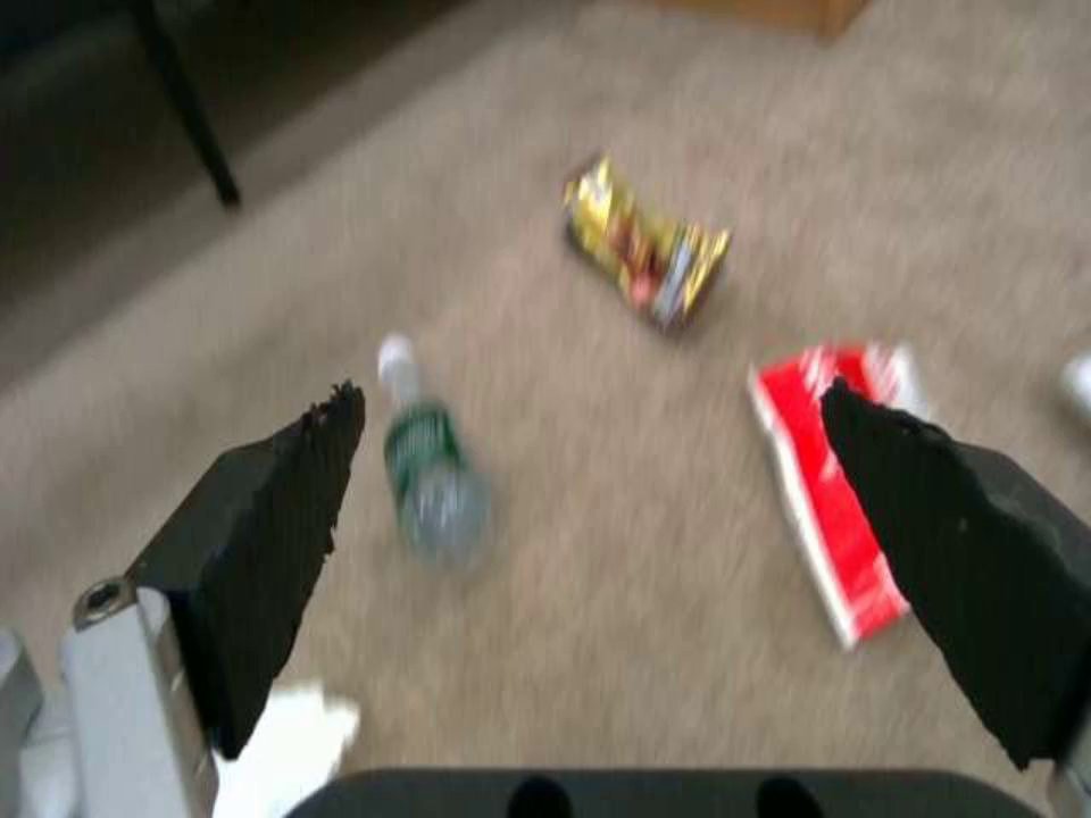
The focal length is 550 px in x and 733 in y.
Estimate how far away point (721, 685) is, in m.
0.298
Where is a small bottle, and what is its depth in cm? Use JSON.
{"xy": [441, 498], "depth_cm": 35.2}
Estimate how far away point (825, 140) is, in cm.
54.1
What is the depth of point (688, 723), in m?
0.291
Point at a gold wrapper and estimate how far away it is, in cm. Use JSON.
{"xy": [665, 263], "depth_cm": 45.5}
